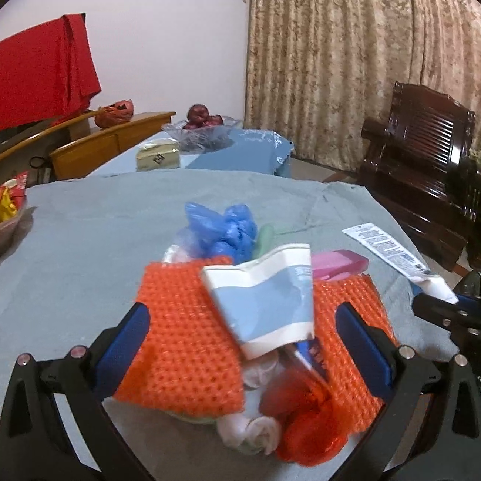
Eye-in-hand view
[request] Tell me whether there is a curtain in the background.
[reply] Yes, there is.
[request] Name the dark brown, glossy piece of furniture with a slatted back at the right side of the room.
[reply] A wooden chair
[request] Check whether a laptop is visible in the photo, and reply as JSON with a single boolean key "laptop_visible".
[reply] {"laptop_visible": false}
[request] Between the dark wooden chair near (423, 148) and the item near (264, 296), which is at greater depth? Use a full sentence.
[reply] Of the pair the dark wooden chair near (423, 148) and the item near (264, 296), the one farther out is the dark wooden chair.
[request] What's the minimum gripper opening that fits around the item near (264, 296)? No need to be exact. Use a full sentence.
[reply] The breadth of the item near (264, 296) is about 6 cm.
